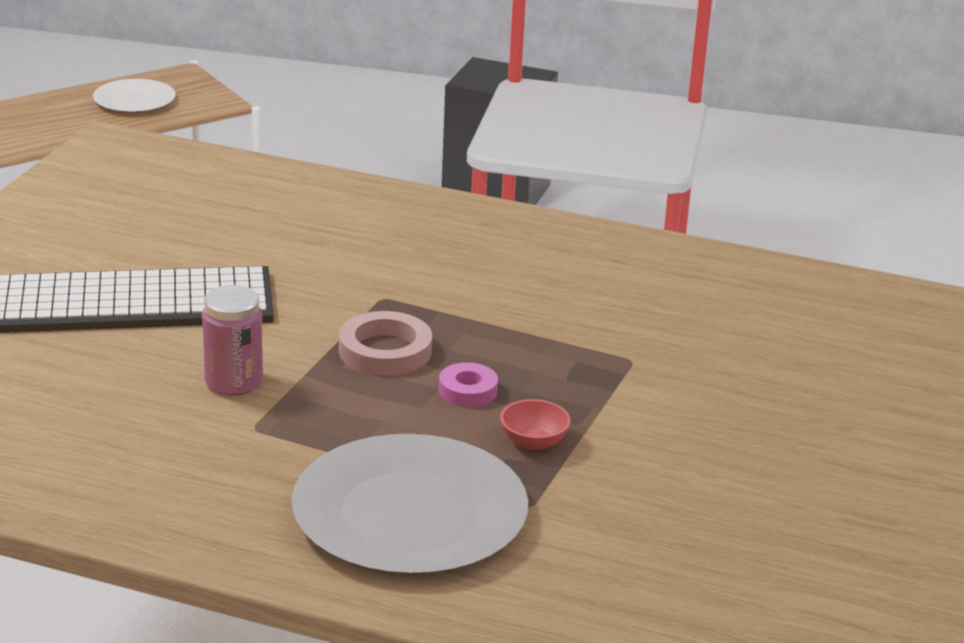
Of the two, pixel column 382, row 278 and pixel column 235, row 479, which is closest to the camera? pixel column 235, row 479
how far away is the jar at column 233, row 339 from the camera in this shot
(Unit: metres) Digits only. 2.14
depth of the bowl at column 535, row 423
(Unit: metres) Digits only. 2.14
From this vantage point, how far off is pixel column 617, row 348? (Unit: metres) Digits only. 2.31
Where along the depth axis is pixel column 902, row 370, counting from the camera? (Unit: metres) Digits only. 2.30
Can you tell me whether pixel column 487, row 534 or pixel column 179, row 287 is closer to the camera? pixel column 487, row 534
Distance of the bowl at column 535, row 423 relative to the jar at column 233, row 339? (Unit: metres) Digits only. 0.36
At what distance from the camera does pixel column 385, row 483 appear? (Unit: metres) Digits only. 2.03
